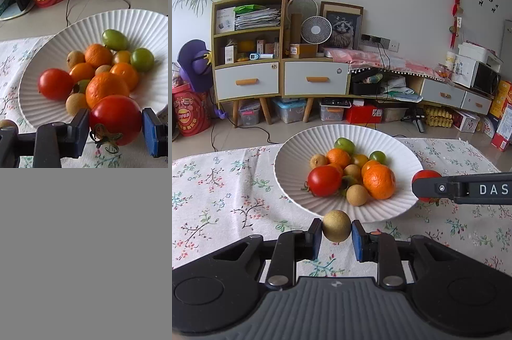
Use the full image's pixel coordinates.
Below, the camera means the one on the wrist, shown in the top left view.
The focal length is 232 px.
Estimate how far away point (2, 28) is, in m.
1.33
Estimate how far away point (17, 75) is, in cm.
34.9
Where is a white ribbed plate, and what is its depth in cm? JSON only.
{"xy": [167, 41], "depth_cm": 27.0}
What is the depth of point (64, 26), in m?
1.12
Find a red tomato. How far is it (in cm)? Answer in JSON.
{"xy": [115, 119], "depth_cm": 12.8}
